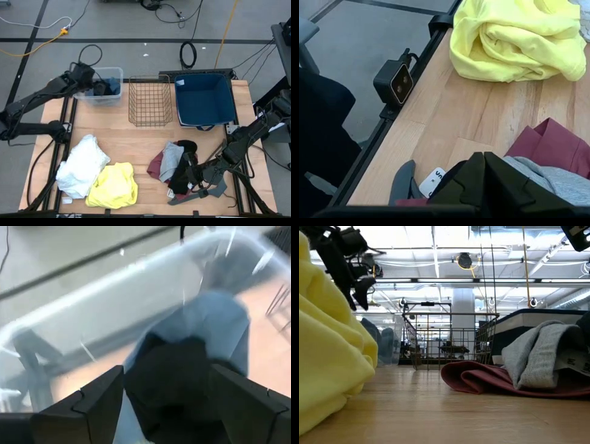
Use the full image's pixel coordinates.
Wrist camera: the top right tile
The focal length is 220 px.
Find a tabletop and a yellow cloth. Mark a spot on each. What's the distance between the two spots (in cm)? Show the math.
Tabletop: pixel (507, 108), depth ≈ 30.8 cm
Yellow cloth: pixel (517, 36), depth ≈ 27.8 cm
Gap across the image ≈ 8.9 cm
Depth gap = 30.8 - 27.8 = 3.0 cm
Total distance = √(gap across the image² + depth gap²) = √(8.9² + 3.0²) = 9.4 cm
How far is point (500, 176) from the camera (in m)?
0.076
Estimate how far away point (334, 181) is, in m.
0.689
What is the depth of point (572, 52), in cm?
30.0
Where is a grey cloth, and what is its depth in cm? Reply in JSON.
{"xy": [568, 189], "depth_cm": 18.4}
